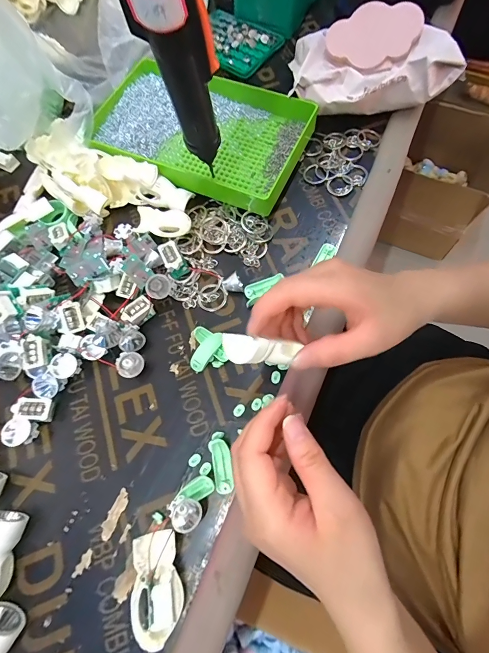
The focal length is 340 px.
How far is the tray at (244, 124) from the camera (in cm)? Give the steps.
Edges: (106, 99), (298, 162)
Physical size ≈ 24.0 cm
Size in the image = sqrt((298 - 106)^2 + (162 - 99)^2) = 202 px
Depth = focal length * physical size / size in the image = 340 * 24.0 / 202 = 40.4 cm
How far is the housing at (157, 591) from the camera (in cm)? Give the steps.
Edges: (157, 530), (157, 652)
Physical size ≈ 9.0 cm
Size in the image = 652 - 530 = 122 px
Depth = focal length * physical size / size in the image = 340 * 9.0 / 122 = 25.1 cm
